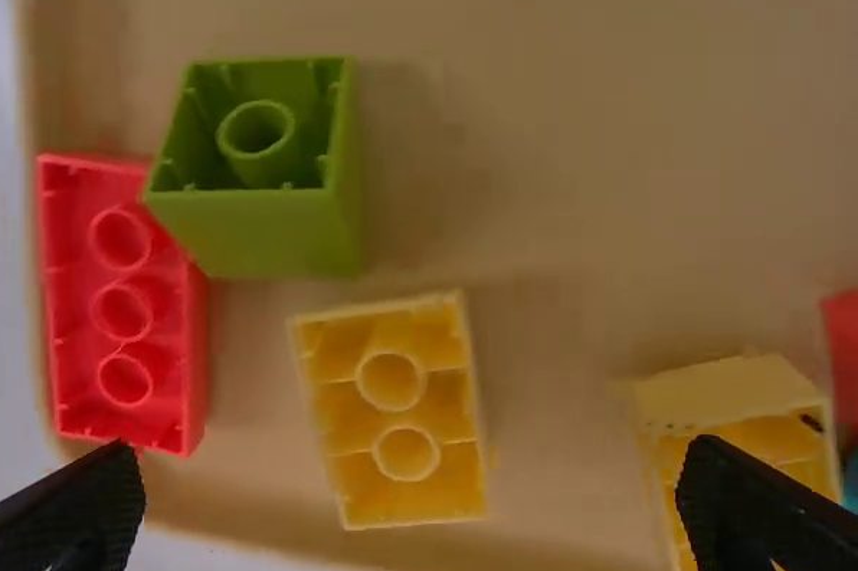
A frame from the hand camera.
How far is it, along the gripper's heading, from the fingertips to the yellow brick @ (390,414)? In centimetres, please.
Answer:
That'd be 1.9 centimetres.
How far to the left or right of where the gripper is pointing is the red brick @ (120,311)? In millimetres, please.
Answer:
About 66 millimetres to the left, I think.
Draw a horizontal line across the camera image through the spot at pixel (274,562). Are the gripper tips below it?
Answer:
No.
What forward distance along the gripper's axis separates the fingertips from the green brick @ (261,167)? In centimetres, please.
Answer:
About 2.6 centimetres, forward only.
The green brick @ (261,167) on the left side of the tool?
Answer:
Yes.
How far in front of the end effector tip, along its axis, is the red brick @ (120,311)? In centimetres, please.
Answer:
Close to 3.9 centimetres.
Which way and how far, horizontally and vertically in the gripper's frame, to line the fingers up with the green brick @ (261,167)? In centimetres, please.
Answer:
Go 2.7 centimetres to the left and 4.5 centimetres up.
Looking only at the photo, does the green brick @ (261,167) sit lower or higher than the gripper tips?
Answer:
In the photo, the green brick @ (261,167) appears higher than the gripper tips.
